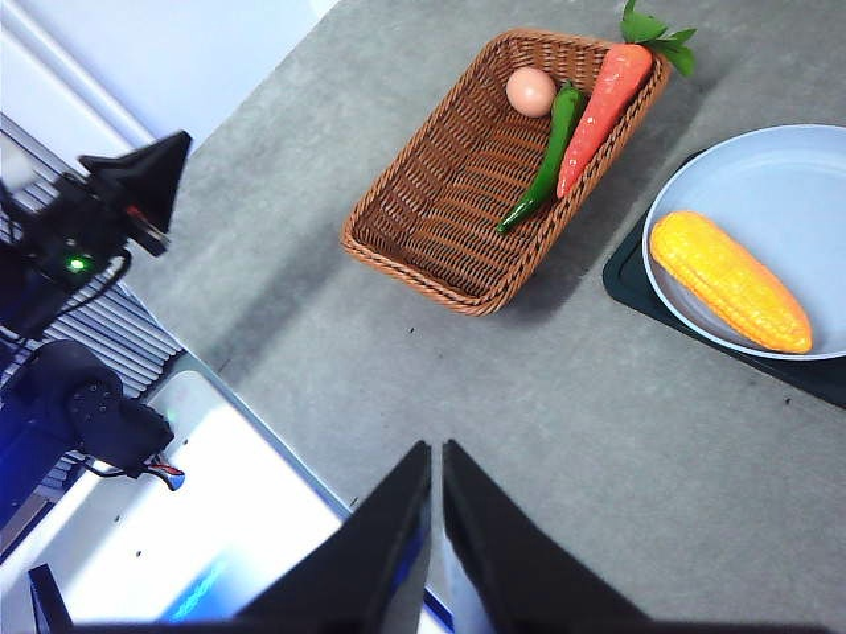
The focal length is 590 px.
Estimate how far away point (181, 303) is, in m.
0.694
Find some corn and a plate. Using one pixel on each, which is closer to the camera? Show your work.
Corn: pixel (730, 280), depth ≈ 40.9 cm
Plate: pixel (780, 173), depth ≈ 47.2 cm
Comparison: 40.9 < 47.2
Closer: corn
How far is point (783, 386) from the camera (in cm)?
41.0
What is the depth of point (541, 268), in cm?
53.0
